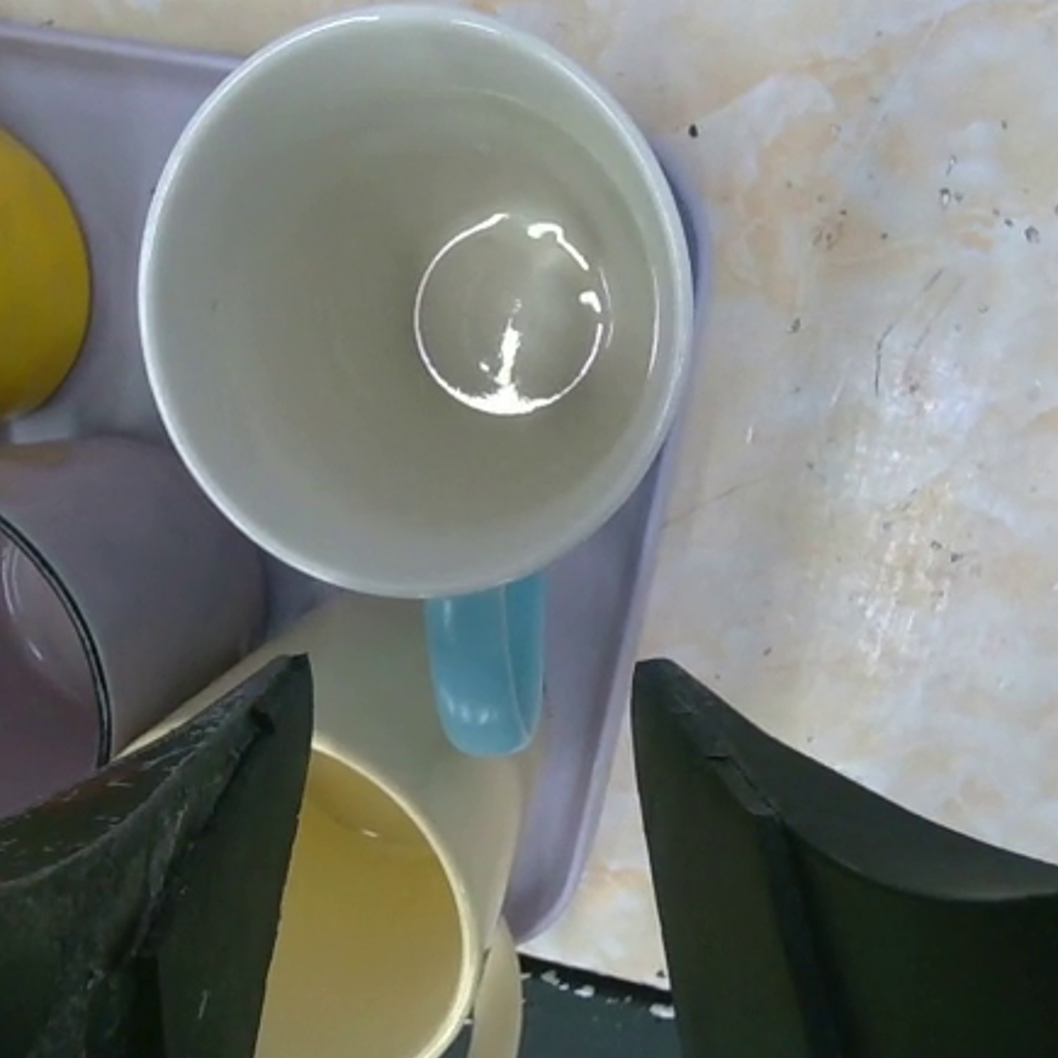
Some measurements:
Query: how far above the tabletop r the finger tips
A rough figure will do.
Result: Roughly 10 cm.
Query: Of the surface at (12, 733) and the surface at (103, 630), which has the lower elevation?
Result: The surface at (12, 733).
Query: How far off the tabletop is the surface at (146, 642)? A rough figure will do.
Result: Roughly 7 cm.
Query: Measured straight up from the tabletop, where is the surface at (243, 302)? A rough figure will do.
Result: Roughly 9 cm.
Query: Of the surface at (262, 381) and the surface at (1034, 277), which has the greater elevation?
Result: The surface at (262, 381).
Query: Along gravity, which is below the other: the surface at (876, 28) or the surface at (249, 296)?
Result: The surface at (876, 28).
